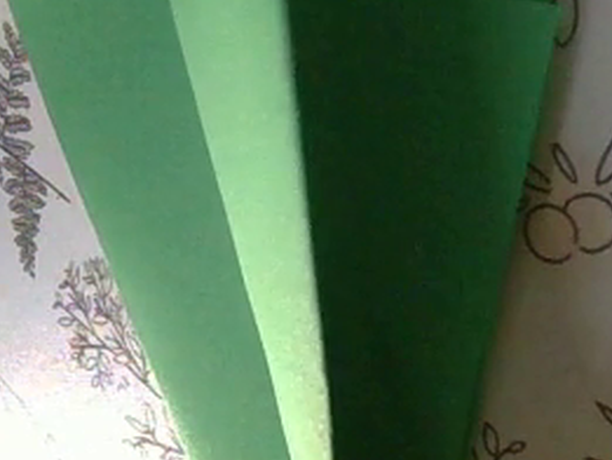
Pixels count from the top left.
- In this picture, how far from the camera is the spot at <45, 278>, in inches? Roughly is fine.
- Roughly 5 inches.
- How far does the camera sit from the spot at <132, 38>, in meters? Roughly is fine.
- I'd estimate 0.11 meters.
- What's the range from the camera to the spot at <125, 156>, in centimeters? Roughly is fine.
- That's 12 centimeters.
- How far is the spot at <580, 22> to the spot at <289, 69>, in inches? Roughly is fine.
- Close to 1 inch.
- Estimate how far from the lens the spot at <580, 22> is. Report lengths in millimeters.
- Roughly 74 millimeters from the viewpoint.
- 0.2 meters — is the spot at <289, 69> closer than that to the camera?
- Yes.
